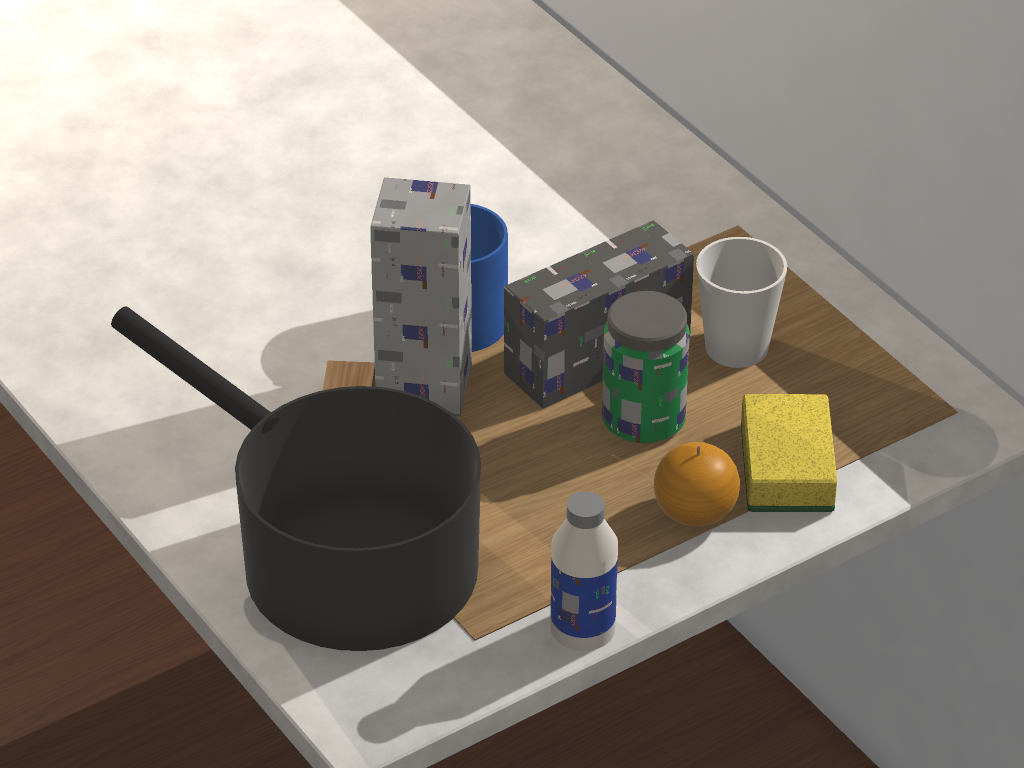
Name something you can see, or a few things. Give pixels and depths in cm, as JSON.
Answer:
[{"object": "jar", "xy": [645, 367], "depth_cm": 281.4}, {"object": "box", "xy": [422, 289], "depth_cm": 281.6}]

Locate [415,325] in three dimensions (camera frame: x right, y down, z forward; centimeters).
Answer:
(-8.3, -5.0, 284.3)

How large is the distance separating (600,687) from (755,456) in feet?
3.25

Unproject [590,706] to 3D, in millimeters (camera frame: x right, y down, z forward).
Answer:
(89, 364, 3732)

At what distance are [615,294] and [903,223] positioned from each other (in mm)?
450

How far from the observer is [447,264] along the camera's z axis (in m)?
2.79

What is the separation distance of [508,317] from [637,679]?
0.96m

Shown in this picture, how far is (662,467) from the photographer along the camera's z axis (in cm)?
277.4

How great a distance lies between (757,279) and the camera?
2.96 metres

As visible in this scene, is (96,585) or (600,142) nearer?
(600,142)

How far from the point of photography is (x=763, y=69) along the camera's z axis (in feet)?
10.92

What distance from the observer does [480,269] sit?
2.91 meters

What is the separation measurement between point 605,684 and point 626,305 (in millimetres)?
1013

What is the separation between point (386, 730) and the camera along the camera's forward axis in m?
2.62

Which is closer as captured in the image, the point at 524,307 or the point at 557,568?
the point at 557,568

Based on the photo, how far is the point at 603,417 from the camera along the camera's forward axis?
2888 millimetres

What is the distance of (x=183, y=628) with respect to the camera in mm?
3826

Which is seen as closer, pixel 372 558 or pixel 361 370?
pixel 372 558
